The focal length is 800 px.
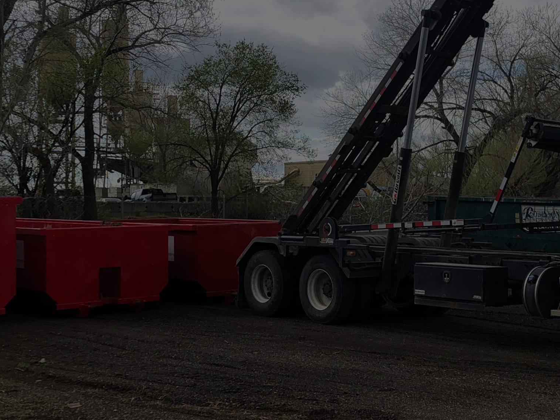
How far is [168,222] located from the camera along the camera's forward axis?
52.9 feet

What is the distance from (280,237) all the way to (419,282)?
2.81 meters

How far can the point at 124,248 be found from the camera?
12518 mm

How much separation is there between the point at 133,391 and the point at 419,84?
5425mm

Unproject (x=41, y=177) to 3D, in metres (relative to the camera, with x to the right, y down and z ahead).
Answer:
(-7.61, -1.04, 26.31)

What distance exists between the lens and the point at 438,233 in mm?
12071

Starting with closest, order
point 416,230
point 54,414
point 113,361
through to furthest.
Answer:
point 54,414, point 113,361, point 416,230

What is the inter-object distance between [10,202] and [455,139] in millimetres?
20147

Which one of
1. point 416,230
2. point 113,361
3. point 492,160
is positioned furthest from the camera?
point 492,160

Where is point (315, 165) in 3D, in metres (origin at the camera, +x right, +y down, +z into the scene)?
(1.36, -1.70, 30.58)

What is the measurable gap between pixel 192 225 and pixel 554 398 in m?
7.74

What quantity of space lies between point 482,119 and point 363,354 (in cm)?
2204

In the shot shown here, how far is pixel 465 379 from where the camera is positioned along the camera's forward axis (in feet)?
25.3

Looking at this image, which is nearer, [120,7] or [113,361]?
[113,361]

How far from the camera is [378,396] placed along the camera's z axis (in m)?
7.11

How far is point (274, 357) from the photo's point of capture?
893 centimetres

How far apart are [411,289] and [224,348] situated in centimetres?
323

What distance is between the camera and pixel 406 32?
31.7m

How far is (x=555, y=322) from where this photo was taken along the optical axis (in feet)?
37.3

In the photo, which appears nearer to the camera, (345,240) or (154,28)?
(345,240)

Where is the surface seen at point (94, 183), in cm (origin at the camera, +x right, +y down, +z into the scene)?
(-631, -92, 2788)

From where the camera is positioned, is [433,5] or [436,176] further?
[436,176]

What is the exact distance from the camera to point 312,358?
8.82 metres
